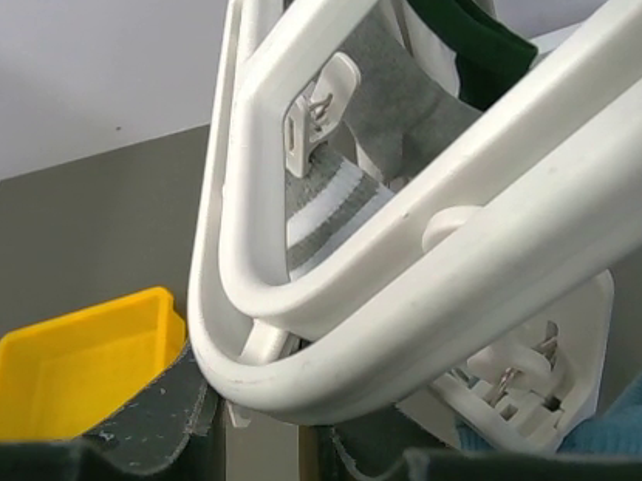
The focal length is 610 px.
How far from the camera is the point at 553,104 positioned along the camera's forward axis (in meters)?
0.07

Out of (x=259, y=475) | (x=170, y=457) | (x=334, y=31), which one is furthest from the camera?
(x=259, y=475)

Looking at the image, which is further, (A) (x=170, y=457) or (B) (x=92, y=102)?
(B) (x=92, y=102)

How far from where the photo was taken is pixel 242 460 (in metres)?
0.59

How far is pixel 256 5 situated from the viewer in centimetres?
17.7

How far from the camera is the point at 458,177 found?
0.262 ft

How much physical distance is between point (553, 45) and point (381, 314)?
2.300 ft

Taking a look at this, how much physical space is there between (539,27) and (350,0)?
2.159 ft

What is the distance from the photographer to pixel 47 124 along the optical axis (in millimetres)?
908

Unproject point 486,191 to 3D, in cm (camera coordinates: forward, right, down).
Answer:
(8.0, 2.1, -0.6)

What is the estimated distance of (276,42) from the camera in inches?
5.60

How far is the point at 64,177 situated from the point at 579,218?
100.0 cm

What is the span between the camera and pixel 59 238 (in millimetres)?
879

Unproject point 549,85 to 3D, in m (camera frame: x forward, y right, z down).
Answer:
(0.075, 0.028, -0.019)

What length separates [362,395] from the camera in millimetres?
83

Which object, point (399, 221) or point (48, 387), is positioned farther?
point (48, 387)

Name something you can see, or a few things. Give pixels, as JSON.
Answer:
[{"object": "hanger", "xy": [440, 223]}]
